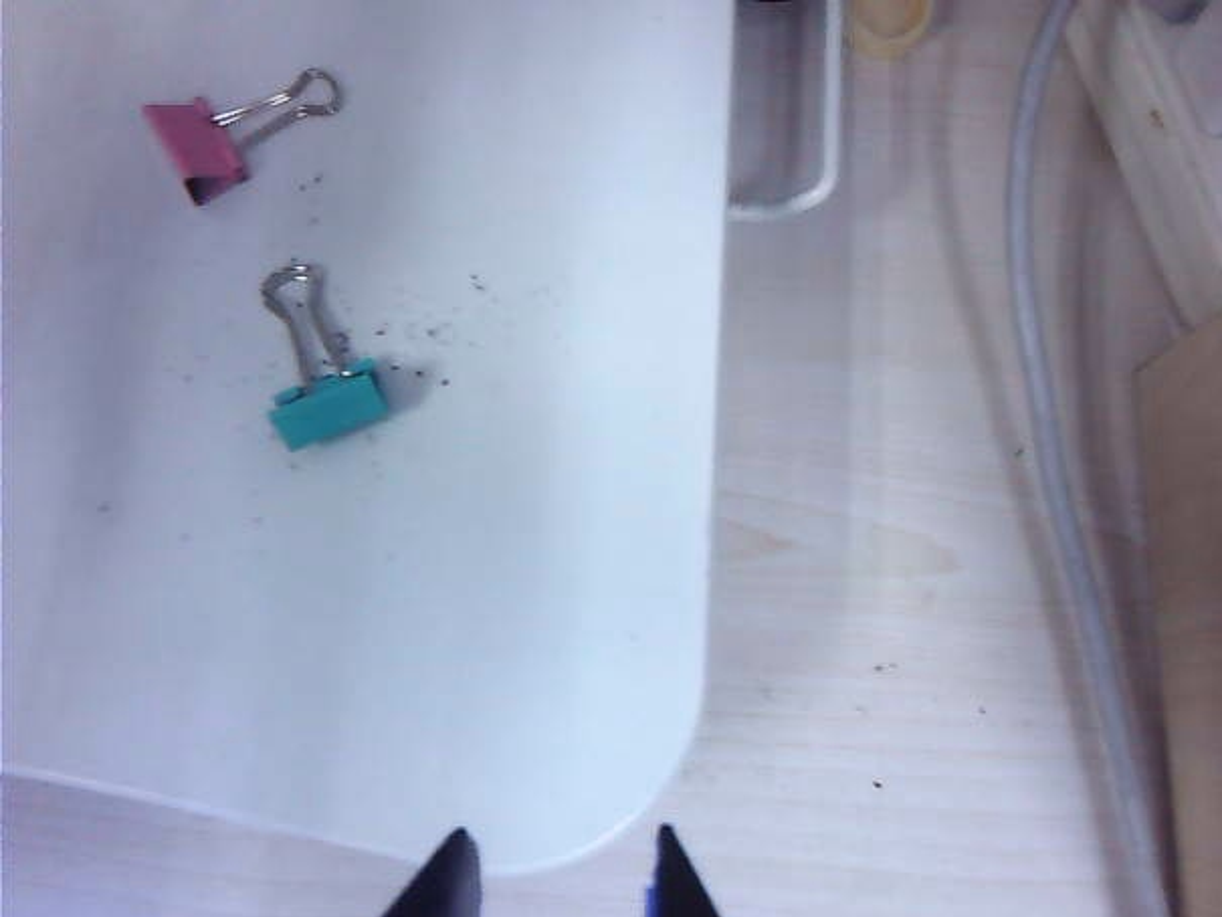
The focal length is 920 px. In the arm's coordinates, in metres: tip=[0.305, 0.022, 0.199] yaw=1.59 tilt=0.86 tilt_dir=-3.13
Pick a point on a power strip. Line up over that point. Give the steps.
Power strip: pixel (1212, 162)
Spot straight below the gripper: (619, 807)
Gap right in the image ≈ 0.177 m
Gap up in the image ≈ 0.192 m
Image right, in the arm's axes = (cos(yaw), sin(yaw)) = (cos(1.59), sin(1.59)) = (-0.019, 1.000)
Image up, in the arm's axes = (-sin(yaw), cos(yaw)) = (-1.000, -0.019)
Move = gap right × image right + gap up × image up = 0.177 × (-0.019, 1.000) + 0.192 × (-1.000, -0.019) = (-0.195, 0.173) m
Goal = tip + move = (0.305, 0.022) + (-0.195, 0.173) = (0.110, 0.195) m
Distance to move = √((-0.195)² + 0.173²) = 0.261 m
Lined up to begin with (within 0.02 m)? 0.261 ≥ 0.02, so no
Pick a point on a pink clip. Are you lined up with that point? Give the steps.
Pink clip: pixel (194, 152)
Spot straight below the gripper: (619, 807)
Gap right in the image ≈ -0.114 m
Gap up in the image ≈ 0.159 m
Image right, in the arm's axes = (cos(yaw), sin(yaw)) = (cos(1.59), sin(1.59)) = (-0.019, 1.000)
Image up, in the arm's axes = (-sin(yaw), cos(yaw)) = (-1.000, -0.019)
Move = gap right × image right + gap up × image up = -0.114 × (-0.019, 1.000) + 0.159 × (-1.000, -0.019) = (-0.157, -0.117) m
Goal = tip + move = (0.305, 0.022) + (-0.157, -0.117) = (0.148, -0.095) m
Distance to move = √((-0.157)² + (-0.117)²) = 0.196 m
Lined up (within 0.02 m)? 0.196 ≥ 0.02, so no
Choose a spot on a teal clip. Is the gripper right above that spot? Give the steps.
Teal clip: pixel (328, 406)
Spot straight below the gripper: (619, 807)
Gap right in the image ≈ -0.071 m
Gap up in the image ≈ 0.090 m
Image right, in the arm's axes = (cos(yaw), sin(yaw)) = (cos(1.59), sin(1.59)) = (-0.019, 1.000)
Image up, in the arm's axes = (-sin(yaw), cos(yaw)) = (-1.000, -0.019)
Move = gap right × image right + gap up × image up = -0.071 × (-0.019, 1.000) + 0.090 × (-1.000, -0.019) = (-0.089, -0.073) m
Goal = tip + move = (0.305, 0.022) + (-0.089, -0.073) = (0.216, -0.051) m
Distance to move = √((-0.089)² + (-0.073)²) = 0.115 m
Lined up (within 0.02 m)? 0.115 ≥ 0.02, so no
